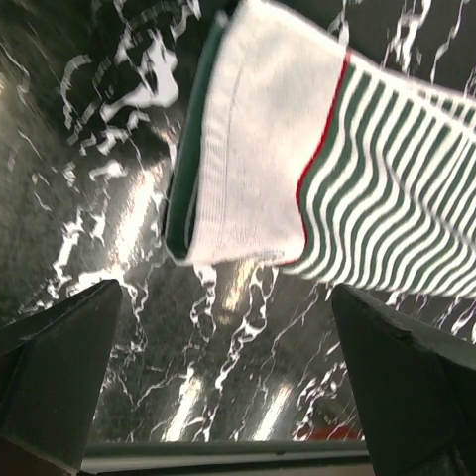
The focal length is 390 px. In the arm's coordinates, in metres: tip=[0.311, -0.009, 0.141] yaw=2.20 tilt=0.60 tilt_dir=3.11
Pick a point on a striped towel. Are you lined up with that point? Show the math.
Striped towel: at (330, 168)
Going straight down, the gripper lands at: (154, 198)
Error right in the picture ≈ 0.132 m
Error up in the picture ≈ 0.014 m
Picture right, in the arm's axes = (cos(yaw), sin(yaw)) = (cos(2.20), sin(2.20)) = (-0.589, 0.808)
Picture up, in the arm's axes = (-sin(yaw), cos(yaw)) = (-0.808, -0.589)
Move = error right × picture right + error up × picture up = 0.132 × (-0.589, 0.808) + 0.014 × (-0.808, -0.589) = (-0.089, 0.098) m
Target = tip + move = (0.311, -0.009) + (-0.089, 0.098) = (0.222, 0.089) m
Distance to move = √((-0.089)² + 0.098²) = 0.132 m
Lined up (within 0.02 m)? 0.132 ≥ 0.02, so no
